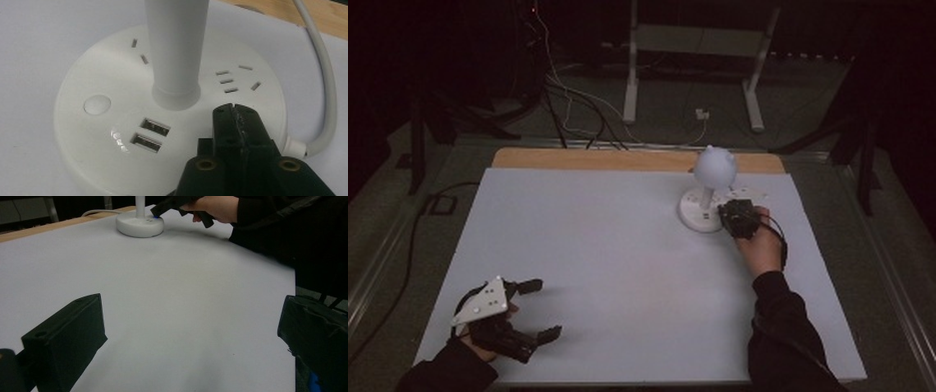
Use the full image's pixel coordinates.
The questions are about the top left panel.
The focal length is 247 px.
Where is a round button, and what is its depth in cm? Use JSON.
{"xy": [98, 103], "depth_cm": 11.7}
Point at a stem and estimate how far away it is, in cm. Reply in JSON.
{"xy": [174, 34], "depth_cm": 8.5}
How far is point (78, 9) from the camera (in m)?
0.198
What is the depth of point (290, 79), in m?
0.180
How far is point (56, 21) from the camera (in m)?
0.188
